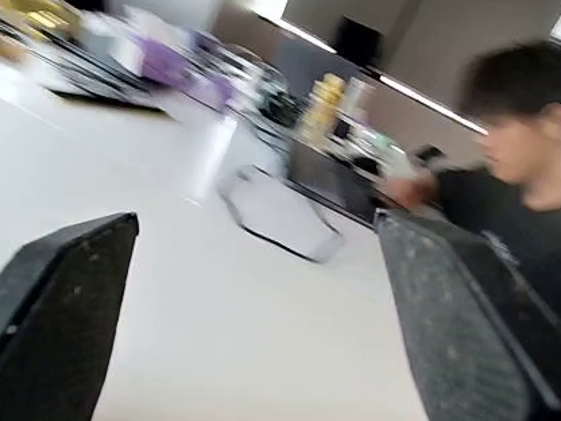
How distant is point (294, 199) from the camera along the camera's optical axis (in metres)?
0.624

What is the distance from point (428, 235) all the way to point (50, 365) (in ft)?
0.223

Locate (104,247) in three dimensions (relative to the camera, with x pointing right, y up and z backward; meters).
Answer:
(-0.036, -0.008, -0.084)

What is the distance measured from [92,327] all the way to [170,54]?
843 millimetres

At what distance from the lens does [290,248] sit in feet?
1.610

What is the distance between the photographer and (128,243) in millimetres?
98

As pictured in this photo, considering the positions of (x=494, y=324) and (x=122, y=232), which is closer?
(x=494, y=324)

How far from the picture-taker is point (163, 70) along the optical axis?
836 millimetres

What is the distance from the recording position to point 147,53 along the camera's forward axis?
80.3cm

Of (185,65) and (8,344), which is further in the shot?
(185,65)

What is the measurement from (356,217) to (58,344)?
629 millimetres

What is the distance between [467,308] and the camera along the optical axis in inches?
2.54

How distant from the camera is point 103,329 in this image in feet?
0.272

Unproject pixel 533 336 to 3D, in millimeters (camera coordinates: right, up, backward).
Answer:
(34, -17, -57)

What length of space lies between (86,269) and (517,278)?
74mm

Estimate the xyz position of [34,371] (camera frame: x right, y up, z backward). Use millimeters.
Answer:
(-36, -24, -61)

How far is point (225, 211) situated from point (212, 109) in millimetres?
410

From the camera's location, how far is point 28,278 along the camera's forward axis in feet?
0.213

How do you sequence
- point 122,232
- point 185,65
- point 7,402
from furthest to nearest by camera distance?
point 185,65, point 122,232, point 7,402

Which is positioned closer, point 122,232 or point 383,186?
point 122,232

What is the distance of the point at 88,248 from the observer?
0.076 m

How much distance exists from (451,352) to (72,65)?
0.766 meters

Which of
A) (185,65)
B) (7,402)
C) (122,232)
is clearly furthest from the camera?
(185,65)
